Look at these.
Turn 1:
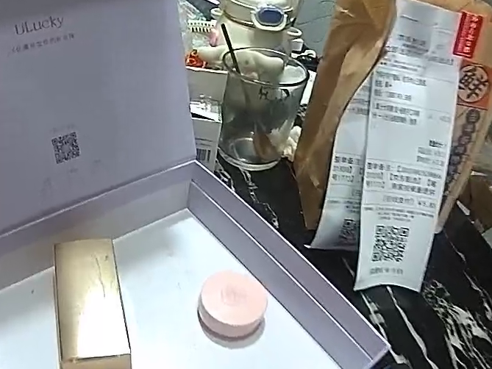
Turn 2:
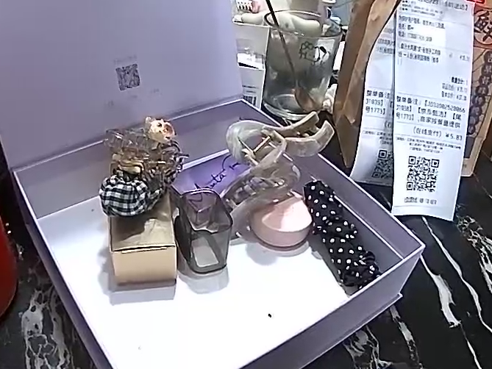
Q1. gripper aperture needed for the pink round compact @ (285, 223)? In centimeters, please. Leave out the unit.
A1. 4.6

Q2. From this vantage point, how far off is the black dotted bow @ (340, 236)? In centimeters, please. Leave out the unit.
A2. 32.6

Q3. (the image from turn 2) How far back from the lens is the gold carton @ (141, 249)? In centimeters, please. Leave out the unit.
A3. 29.8

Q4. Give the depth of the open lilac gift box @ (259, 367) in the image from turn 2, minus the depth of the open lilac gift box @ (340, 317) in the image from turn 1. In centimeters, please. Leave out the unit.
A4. -6.3

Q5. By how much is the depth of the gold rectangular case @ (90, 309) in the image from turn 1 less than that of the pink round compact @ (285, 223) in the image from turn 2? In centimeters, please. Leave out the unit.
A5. 5.2

